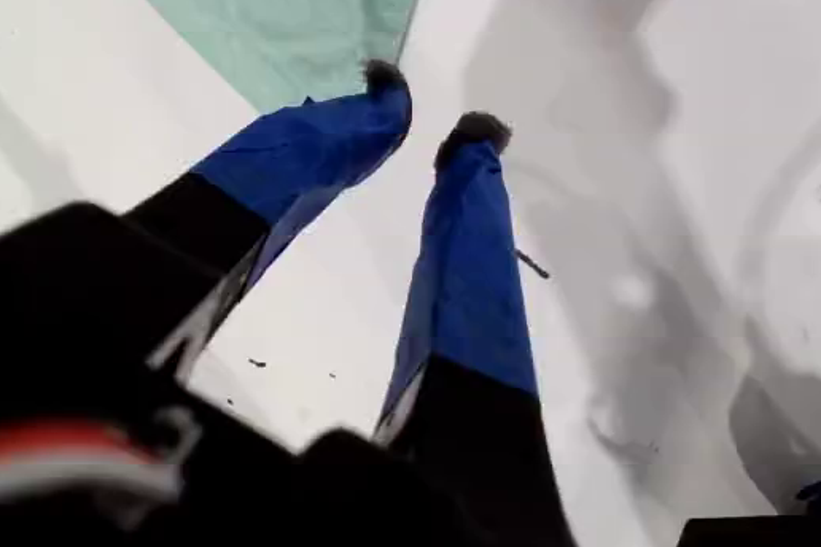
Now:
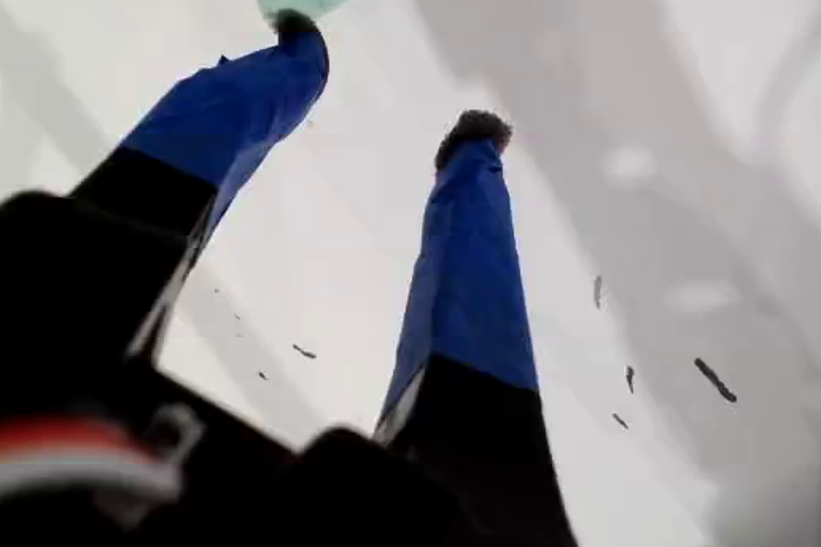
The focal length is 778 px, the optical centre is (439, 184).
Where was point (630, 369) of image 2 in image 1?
hidden
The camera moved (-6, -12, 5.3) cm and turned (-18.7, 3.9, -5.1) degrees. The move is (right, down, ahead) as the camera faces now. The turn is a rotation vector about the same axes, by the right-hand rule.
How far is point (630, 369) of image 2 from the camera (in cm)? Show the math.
In image 1: hidden, so can't triangulate
Estimated depth: about 23.6 cm
